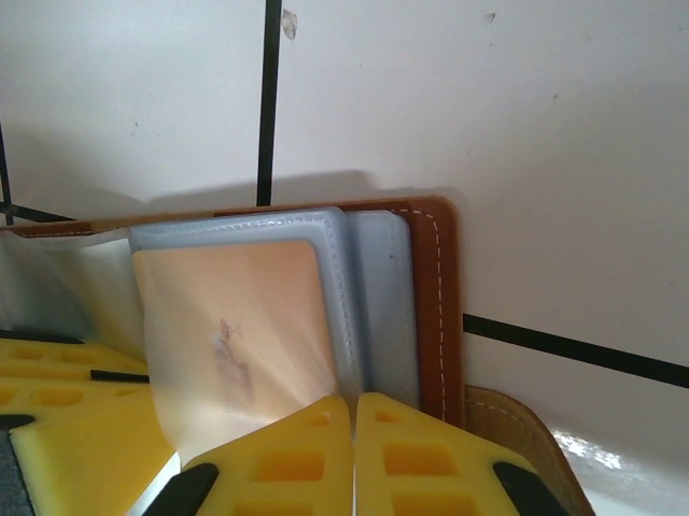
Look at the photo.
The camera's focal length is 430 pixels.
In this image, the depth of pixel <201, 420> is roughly 113 mm.
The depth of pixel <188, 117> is 104 mm.
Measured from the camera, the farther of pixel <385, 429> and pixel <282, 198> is pixel <282, 198>.
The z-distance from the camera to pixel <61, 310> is 135 mm.
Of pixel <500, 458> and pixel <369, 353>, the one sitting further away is pixel <369, 353>.
